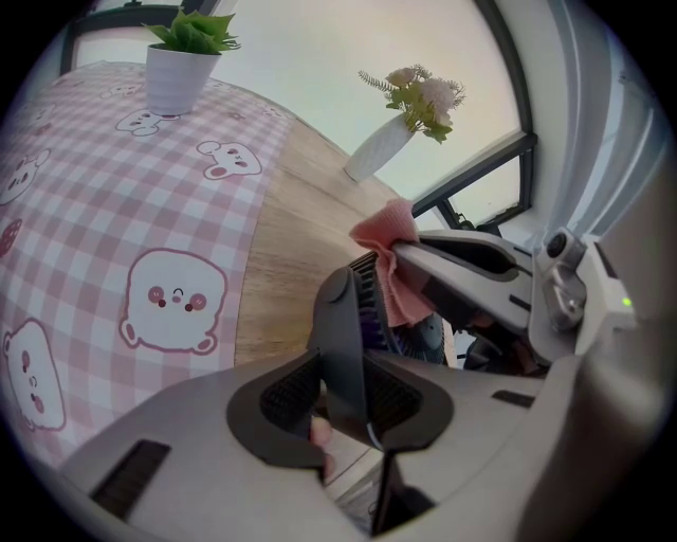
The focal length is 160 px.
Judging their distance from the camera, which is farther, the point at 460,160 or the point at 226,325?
the point at 460,160

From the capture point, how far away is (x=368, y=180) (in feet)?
1.519

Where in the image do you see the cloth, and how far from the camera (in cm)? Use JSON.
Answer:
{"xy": [386, 260], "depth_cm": 12.3}

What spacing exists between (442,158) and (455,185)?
223 mm

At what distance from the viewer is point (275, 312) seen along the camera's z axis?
0.136m

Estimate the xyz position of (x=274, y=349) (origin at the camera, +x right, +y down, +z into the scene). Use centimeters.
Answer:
(-5.3, 6.7, 12.3)

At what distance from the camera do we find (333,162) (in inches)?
13.77

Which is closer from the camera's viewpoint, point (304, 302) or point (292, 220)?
point (304, 302)

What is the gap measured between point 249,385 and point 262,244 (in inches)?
5.24

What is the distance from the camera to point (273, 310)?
0.136m

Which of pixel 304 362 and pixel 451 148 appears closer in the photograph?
pixel 304 362

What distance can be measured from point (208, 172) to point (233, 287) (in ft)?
0.459

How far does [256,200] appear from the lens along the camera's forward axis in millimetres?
166

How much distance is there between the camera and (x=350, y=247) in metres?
0.251

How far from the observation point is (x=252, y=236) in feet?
0.487

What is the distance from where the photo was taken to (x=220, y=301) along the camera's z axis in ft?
0.359

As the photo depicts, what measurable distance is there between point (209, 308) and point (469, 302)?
172 millimetres

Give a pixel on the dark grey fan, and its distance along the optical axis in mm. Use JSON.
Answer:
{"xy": [346, 317], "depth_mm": 106}

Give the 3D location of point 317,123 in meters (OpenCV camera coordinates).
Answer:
(-0.087, -0.678, 0.573)
